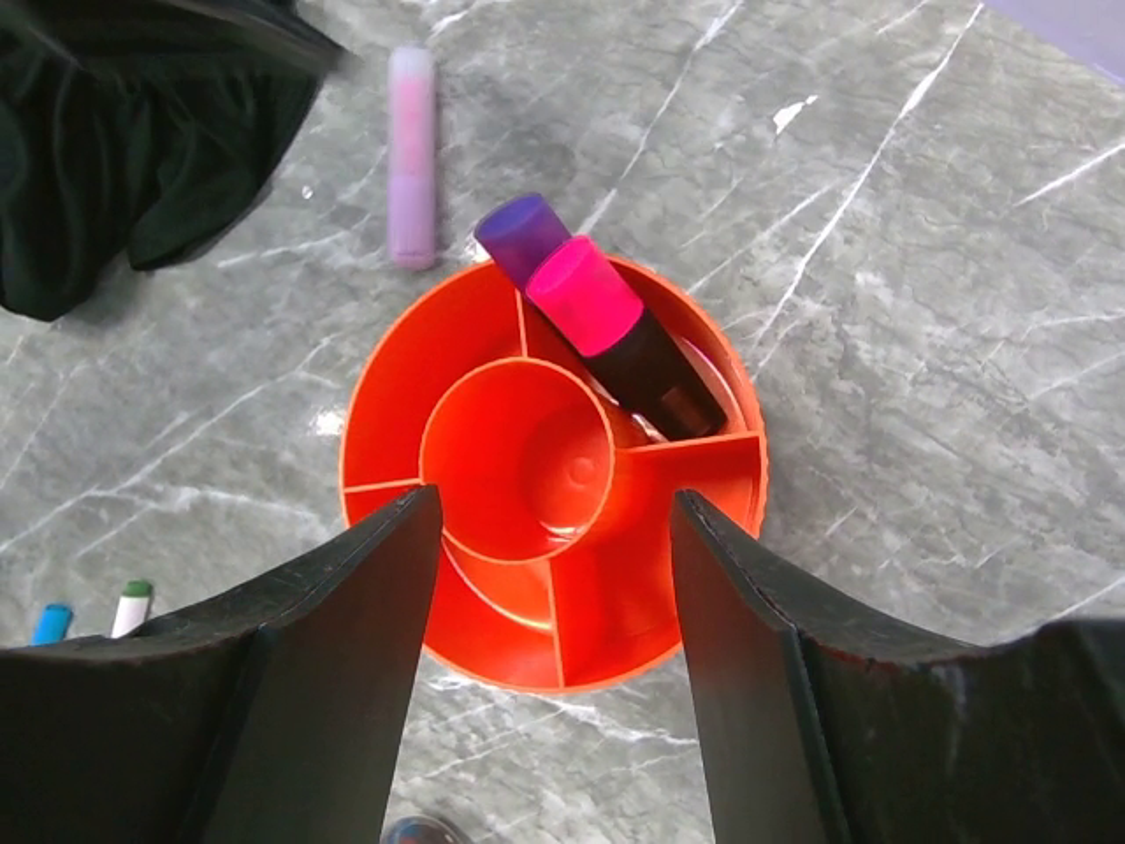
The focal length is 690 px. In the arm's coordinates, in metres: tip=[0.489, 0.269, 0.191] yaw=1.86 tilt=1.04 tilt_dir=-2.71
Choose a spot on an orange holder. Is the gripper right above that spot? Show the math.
Orange holder: pixel (475, 403)
Spot straight below the gripper: (611, 509)
Gap right in the image ~ -0.047 m
Gap up in the image ~ 0.036 m
Image right, in the arm's axes = (cos(yaw), sin(yaw)) = (cos(1.86), sin(1.86)) = (-0.285, 0.958)
Image up, in the arm's axes = (-sin(yaw), cos(yaw)) = (-0.958, -0.285)
Move = gap right * image right + gap up * image up = -0.047 * (-0.285, 0.958) + 0.036 * (-0.958, -0.285) = (-0.021, -0.055) m
Target = tip + move = (0.489, 0.269) + (-0.021, -0.055) = (0.468, 0.214) m
Distance to move = sqrt((-0.021)**2 + (-0.055)**2) = 0.059 m
Lined up (within 0.02 m)? 0.059 >= 0.02, so no
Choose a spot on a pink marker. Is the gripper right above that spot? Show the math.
Pink marker: pixel (412, 148)
Spot straight below the gripper: (611, 509)
Gap right in the image ~ -0.126 m
Gap up in the image ~ 0.191 m
Image right, in the arm's axes = (cos(yaw), sin(yaw)) = (cos(1.86), sin(1.86)) = (-0.285, 0.958)
Image up, in the arm's axes = (-sin(yaw), cos(yaw)) = (-0.958, -0.285)
Move = gap right * image right + gap up * image up = -0.126 * (-0.285, 0.958) + 0.191 * (-0.958, -0.285) = (-0.147, -0.175) m
Target = tip + move = (0.489, 0.269) + (-0.147, -0.175) = (0.342, 0.094) m
Distance to move = sqrt((-0.147)**2 + (-0.175)**2) = 0.229 m
Lined up (within 0.02 m)? 0.229 >= 0.02, so no
